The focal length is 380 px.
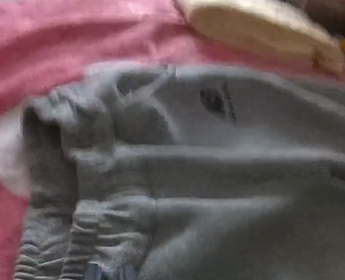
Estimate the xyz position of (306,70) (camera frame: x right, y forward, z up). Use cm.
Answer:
(18.4, 48.2, 9.8)

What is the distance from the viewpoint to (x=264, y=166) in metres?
0.237

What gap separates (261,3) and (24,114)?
39.3 cm

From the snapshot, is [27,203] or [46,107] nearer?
[27,203]

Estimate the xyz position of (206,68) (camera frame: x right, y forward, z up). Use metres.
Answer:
(0.031, 0.328, 0.064)

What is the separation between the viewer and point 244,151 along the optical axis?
250mm

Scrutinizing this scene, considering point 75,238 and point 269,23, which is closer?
point 75,238

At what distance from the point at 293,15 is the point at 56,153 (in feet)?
1.429

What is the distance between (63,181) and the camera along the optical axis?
0.203 meters

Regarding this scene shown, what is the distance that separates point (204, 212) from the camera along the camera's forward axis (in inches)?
7.86

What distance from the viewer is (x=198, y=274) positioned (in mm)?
176

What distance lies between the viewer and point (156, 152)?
22.0cm

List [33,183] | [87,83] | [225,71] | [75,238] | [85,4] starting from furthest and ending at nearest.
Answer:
[85,4] > [225,71] > [87,83] > [33,183] > [75,238]

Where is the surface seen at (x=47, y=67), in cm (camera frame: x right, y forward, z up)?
(-10.1, 29.1, 6.2)

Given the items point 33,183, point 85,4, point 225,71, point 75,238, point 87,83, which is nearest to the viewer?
point 75,238

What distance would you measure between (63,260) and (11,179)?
0.068 meters

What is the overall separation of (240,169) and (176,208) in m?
0.054

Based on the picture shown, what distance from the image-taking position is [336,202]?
246mm

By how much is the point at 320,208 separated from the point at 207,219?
0.298ft

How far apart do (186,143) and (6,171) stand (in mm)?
116

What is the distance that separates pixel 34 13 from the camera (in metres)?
0.365

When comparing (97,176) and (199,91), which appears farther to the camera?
(199,91)

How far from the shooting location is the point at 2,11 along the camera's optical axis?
13.97 inches
